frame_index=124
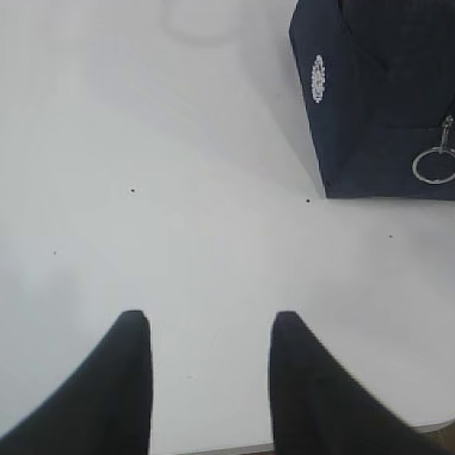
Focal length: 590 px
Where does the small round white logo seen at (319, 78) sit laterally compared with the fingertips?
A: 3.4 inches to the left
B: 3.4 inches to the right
B
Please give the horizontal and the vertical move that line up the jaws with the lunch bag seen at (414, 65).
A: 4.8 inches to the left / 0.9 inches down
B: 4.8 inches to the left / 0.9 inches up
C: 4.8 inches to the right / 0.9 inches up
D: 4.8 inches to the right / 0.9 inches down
C
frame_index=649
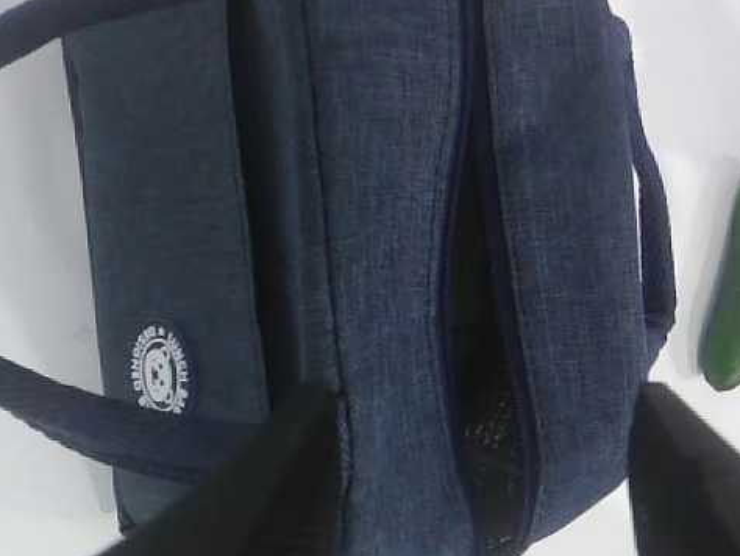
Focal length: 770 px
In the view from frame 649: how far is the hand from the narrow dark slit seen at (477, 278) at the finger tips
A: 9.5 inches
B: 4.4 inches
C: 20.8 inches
B
